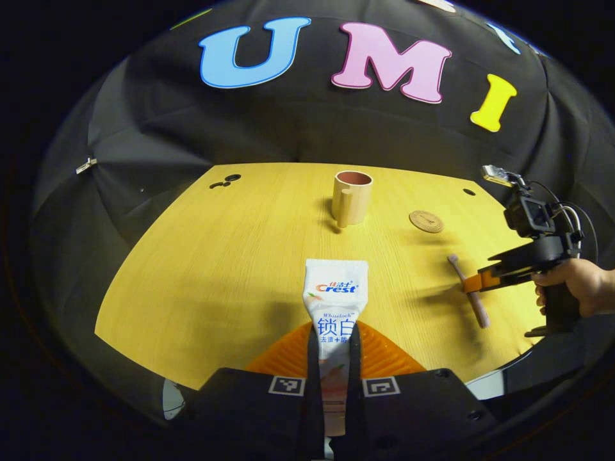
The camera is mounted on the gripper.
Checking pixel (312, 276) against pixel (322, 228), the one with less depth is pixel (312, 276).
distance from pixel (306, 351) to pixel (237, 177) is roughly 43.7 centimetres
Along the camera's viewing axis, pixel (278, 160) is 49.6 centimetres out.
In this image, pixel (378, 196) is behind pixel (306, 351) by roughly 27.9 centimetres.
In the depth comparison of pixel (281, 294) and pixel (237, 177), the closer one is pixel (281, 294).
